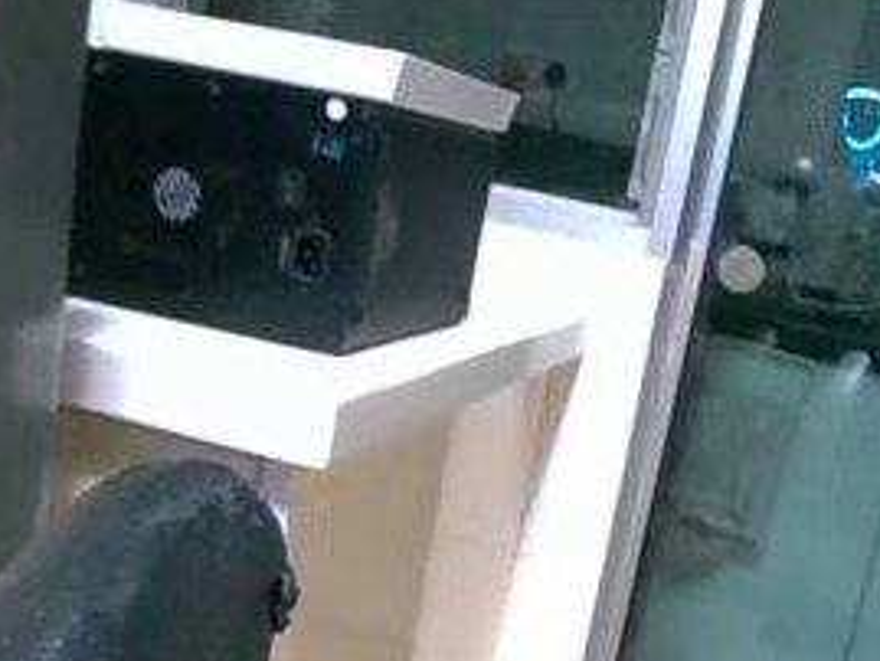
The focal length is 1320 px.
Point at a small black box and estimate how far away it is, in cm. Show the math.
Position in the image: (263, 207)
Opposite edges: (250, 330), (296, 86)
Apparent span = sqrt((296 - 250)^2 + (330 - 86)^2) = 248 px
Physical span: about 13.2 cm
Depth = focal length * physical span / apparent span = 1320 * 13.2 / 248 = 70.3 cm
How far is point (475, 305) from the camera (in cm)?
97.0
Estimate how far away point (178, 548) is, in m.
0.083
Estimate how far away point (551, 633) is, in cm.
107.6
